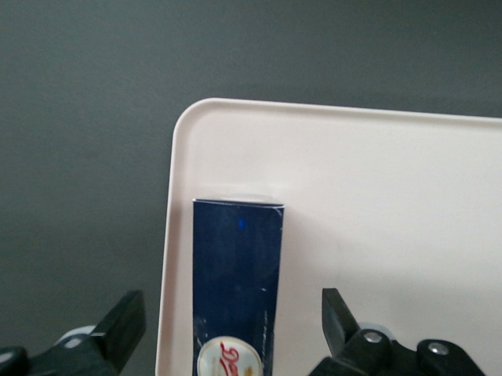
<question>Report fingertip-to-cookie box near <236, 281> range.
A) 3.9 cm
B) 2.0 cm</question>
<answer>A</answer>
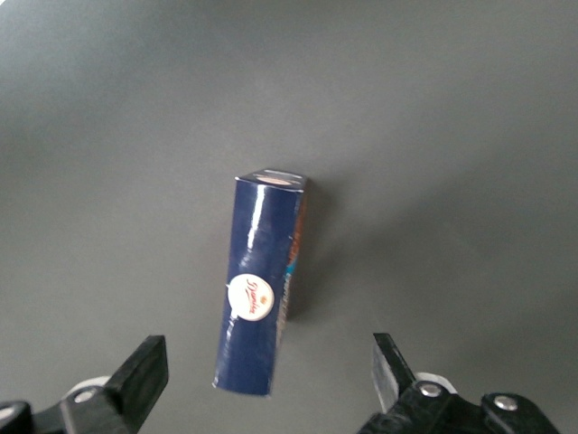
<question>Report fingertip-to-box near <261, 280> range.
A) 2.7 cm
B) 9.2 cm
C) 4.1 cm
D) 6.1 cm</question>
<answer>D</answer>
